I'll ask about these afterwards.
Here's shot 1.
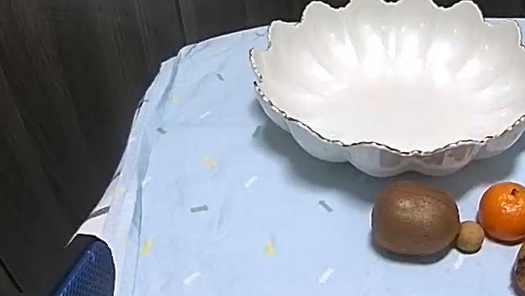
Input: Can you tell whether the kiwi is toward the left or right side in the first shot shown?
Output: right
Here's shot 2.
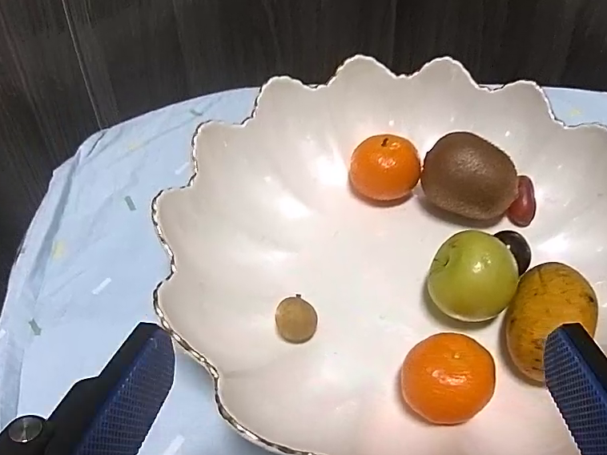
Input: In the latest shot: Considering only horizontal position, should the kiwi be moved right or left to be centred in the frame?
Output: left
